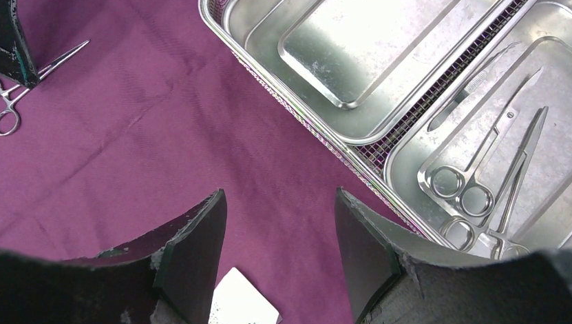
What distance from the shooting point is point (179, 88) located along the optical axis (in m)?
0.28

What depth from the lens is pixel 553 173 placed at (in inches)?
9.48

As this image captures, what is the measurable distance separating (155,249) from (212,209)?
43 millimetres

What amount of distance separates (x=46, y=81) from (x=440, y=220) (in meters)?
0.39

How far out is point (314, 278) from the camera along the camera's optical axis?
250 mm

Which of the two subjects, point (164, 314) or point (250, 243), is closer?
point (164, 314)

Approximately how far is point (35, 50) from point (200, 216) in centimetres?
32.2

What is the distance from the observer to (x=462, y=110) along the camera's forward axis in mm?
251

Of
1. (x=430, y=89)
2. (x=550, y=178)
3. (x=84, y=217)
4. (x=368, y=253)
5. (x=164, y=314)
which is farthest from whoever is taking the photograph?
(x=84, y=217)

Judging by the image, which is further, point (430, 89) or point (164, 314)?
point (430, 89)

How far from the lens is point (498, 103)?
25.0 cm

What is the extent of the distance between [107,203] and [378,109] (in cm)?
25.9

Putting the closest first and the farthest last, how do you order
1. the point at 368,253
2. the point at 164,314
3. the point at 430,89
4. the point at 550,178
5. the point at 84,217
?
1. the point at 164,314
2. the point at 368,253
3. the point at 430,89
4. the point at 550,178
5. the point at 84,217

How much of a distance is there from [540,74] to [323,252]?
9.33 inches

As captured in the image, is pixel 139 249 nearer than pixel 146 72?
Yes

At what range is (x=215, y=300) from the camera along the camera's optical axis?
0.824 ft

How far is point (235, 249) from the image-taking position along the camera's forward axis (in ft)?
0.84

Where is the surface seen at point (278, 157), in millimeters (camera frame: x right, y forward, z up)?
(-7, 264, 4)

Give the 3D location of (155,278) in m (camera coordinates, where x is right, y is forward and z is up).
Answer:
(-0.030, 0.067, -0.027)

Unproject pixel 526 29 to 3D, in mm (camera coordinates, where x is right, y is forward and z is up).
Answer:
(208, 258, 115)

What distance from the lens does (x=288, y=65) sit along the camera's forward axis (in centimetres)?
26.8

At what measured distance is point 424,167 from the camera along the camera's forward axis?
24.9 centimetres

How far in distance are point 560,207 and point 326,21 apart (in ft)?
0.81
